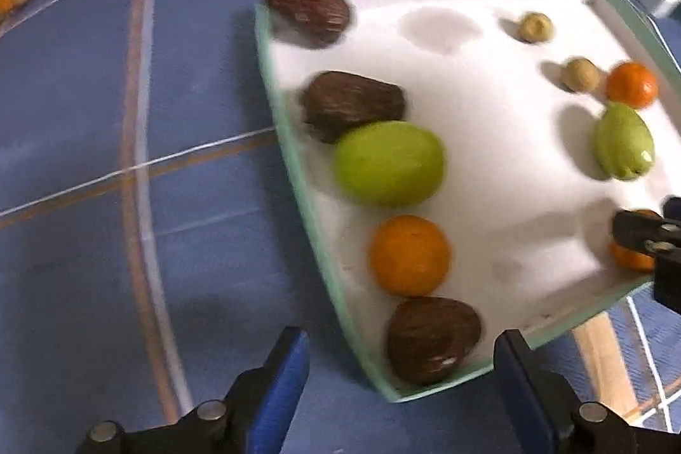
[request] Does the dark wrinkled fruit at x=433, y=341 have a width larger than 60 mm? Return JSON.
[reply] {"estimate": false}
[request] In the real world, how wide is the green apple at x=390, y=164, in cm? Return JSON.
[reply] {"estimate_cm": 4.9}
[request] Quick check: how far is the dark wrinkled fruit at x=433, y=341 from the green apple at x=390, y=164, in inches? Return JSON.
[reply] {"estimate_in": 2.9}
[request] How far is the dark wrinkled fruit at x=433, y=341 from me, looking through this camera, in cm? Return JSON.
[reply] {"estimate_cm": 14.5}
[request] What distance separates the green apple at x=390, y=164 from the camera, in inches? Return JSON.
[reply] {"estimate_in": 6.3}
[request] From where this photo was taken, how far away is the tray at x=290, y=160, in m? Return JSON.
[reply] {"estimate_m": 0.161}
